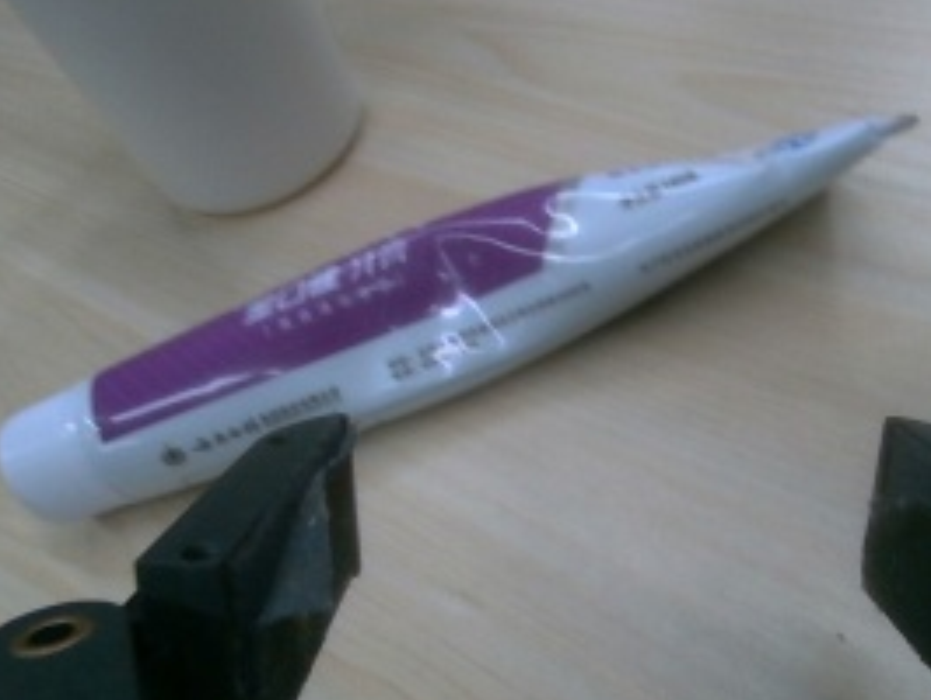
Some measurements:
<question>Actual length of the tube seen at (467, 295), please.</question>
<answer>19.2 centimeters, roughly.</answer>
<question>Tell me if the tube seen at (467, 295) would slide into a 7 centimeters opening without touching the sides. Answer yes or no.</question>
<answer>Yes.</answer>
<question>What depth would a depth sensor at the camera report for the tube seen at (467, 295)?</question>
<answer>Maybe 16.1 centimeters.</answer>
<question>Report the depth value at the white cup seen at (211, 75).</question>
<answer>Estimated at 19.5 centimeters.</answer>
